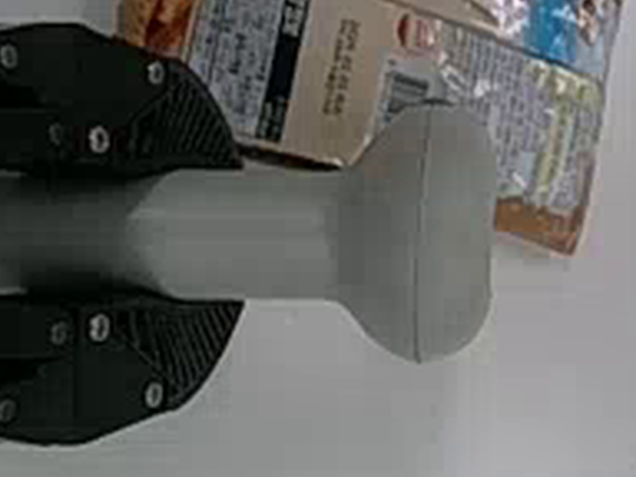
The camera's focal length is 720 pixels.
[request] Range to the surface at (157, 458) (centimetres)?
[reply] ~28.1 centimeters
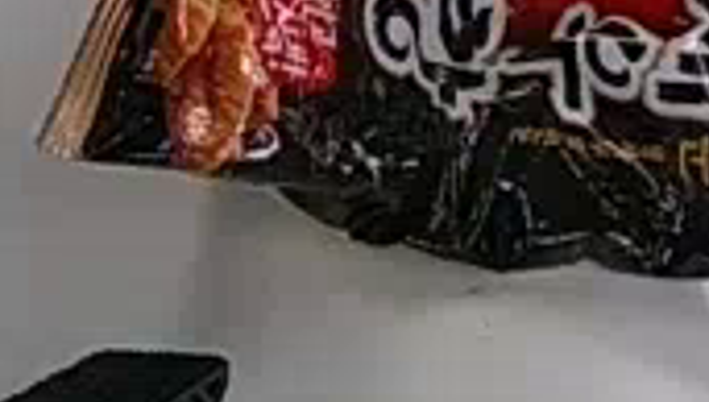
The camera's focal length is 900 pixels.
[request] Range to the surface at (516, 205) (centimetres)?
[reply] ~23.5 centimeters
